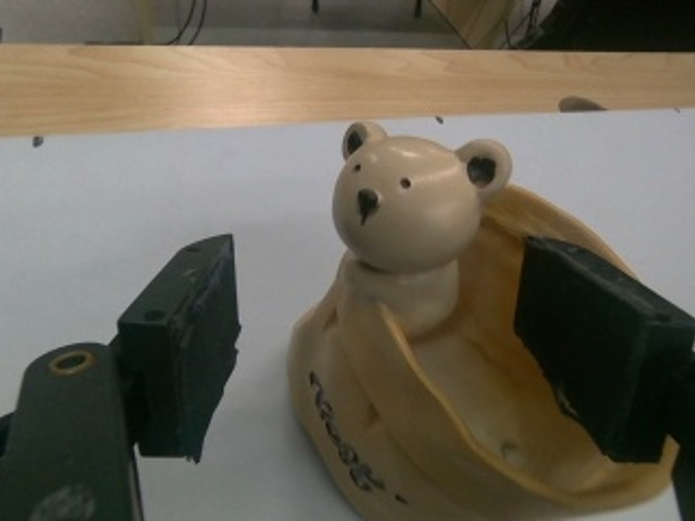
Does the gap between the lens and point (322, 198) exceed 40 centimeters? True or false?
false
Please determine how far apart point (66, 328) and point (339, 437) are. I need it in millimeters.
101
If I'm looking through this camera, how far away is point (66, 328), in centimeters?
15
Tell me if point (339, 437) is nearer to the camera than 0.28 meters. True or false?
true
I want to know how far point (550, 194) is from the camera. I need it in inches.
10
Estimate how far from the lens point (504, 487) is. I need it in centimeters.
8
